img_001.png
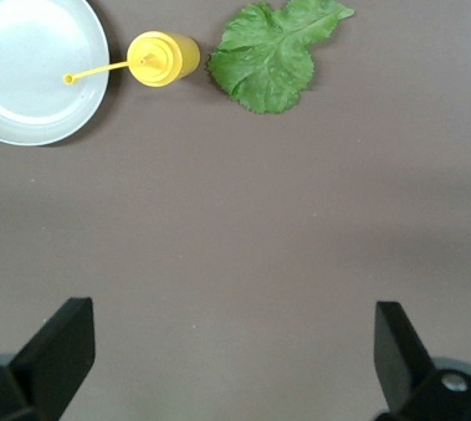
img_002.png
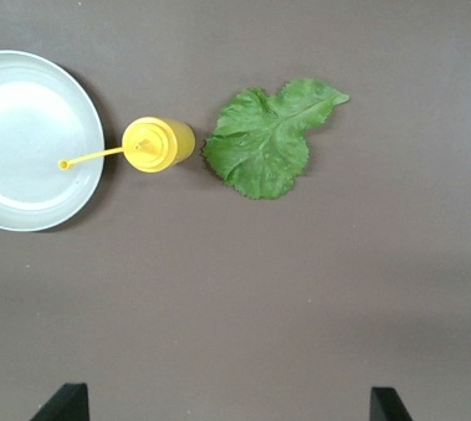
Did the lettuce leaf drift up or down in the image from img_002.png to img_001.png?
up
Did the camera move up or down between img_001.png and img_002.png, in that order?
up
